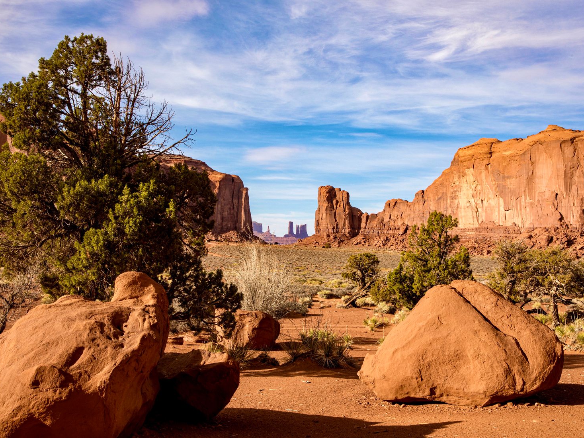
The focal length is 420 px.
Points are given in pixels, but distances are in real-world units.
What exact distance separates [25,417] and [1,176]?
22.3 ft

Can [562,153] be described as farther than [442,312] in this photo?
Yes

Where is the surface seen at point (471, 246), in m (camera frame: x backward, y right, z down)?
(-75.71, 32.55, 4.96)

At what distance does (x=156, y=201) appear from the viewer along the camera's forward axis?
9.03m

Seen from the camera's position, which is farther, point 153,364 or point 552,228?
point 552,228

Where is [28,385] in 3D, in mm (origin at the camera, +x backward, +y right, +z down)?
(-3549, -2195, 1392)

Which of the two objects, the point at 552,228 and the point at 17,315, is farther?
the point at 552,228

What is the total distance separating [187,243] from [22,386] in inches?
332

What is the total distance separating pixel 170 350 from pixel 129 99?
250 inches

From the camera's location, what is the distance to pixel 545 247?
2475 inches

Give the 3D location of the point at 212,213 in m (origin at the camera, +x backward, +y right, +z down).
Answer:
(-10.64, -1.99, -0.14)

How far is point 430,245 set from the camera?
14220 mm

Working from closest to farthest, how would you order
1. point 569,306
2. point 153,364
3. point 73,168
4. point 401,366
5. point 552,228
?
point 153,364 < point 401,366 < point 73,168 < point 569,306 < point 552,228

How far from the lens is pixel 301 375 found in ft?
29.7

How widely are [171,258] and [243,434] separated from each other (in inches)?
197

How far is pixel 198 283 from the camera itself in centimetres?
1015

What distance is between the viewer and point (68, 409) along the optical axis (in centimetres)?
354

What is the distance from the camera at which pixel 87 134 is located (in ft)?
32.8

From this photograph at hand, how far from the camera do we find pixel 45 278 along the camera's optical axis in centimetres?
905

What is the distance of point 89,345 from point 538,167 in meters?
90.2

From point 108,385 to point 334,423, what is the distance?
3.34 meters

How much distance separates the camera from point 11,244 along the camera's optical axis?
29.8 feet

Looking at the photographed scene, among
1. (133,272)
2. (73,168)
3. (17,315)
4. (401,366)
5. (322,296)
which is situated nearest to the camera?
(133,272)
